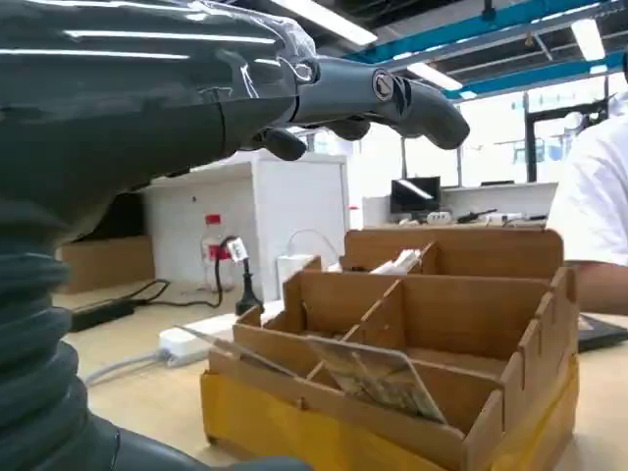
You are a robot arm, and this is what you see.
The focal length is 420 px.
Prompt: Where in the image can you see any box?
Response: x=408, y=339

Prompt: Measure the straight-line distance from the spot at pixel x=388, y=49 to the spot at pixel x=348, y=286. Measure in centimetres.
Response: 481.4cm

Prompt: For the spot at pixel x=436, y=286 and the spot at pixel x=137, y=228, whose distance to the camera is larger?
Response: The spot at pixel x=137, y=228

